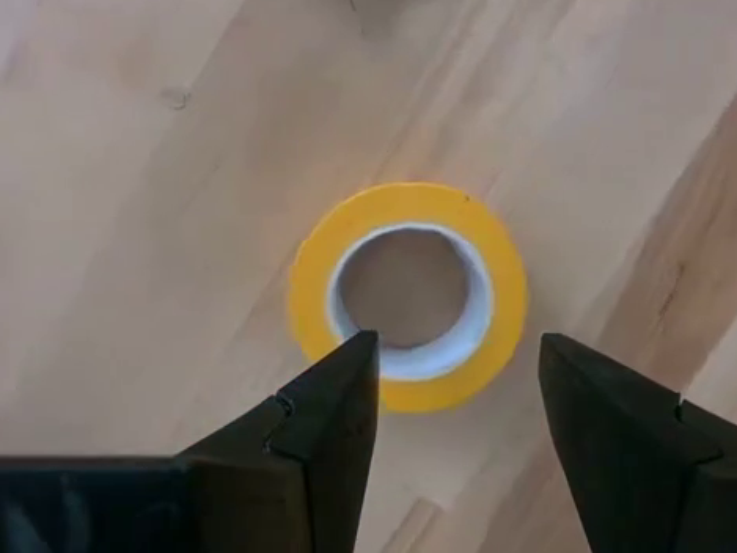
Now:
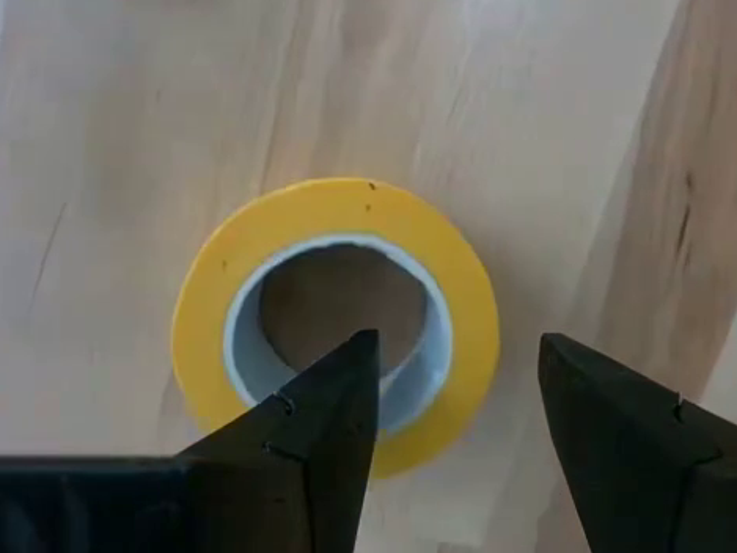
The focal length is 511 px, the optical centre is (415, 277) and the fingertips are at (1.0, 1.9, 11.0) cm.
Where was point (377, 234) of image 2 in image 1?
[458, 231]
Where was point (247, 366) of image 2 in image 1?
[338, 309]
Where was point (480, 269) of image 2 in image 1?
[522, 275]
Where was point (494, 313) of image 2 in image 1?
[524, 308]
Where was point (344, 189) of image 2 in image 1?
[444, 194]
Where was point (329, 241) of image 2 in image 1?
[423, 226]
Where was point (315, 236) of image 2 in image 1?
[414, 220]
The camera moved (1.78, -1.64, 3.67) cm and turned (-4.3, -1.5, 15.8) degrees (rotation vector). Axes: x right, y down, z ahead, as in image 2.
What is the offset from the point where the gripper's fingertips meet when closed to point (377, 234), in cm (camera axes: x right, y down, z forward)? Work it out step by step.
In image 1: (458, 231)
Lens distortion: small
With the camera's turn undone = (458, 231) rotated by (4.3, 1.5, -15.8) degrees = (452, 180)
Disparity in x = 452 - 377 = 75 px
Pixels from centre = 452 - 415 = 37 px
Depth = (focal length · move right - pixels from centre · move ahead) / disparity = (511 · 1.78 - 37 · 3.67) / 75 = (909.58 - 135.79) / 75 = 773.79 / 75 = 10.3 cm
Right of the camera = (x - centre x) · depth / focal length = (377 - 415) · 10.3 / 511 = -0.8 cm
Down from the camera = (y - centre y) · depth / focal length = (234 - 277) · 10.3 / 511 = -0.9 cm
Offset = (right, down, depth) - fingertips = (-0.8, -0.9, 10.3) - (1.0, 1.9, 11.0) = (-1.8, -2.8, -0.7) cm
Between the fingers? no
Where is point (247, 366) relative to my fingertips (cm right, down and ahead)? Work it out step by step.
In image 1: (338, 309)
Lens distortion: small
With the camera's turn undone = (338, 309) rotated by (4.3, 1.5, -15.8) degrees = (358, 289)
Disparity in x = 358 - 247 = 111 px
Pixels from centre = 358 - 415 = -57 px
Depth = (focal length · move right - pixels from centre · move ahead) / disparity = (511 · 1.78 - (-57) · 3.67) / 111 = (909.58 - (-209.19)) / 111 = 1118.77 / 111 = 10.1 cm
Right of the camera = (x - centre x) · depth / focal length = (247 - 415) · 10.1 / 511 = -3.3 cm
Down from the camera = (y - centre y) · depth / focal length = (366 - 277) · 10.1 / 511 = 1.8 cm
Offset = (right, down, depth) - fingertips = (-3.3, 1.8, 10.1) - (1.0, 1.9, 11.0) = (-4.3, -0.1, -0.9) cm
Between the fingers? maybe
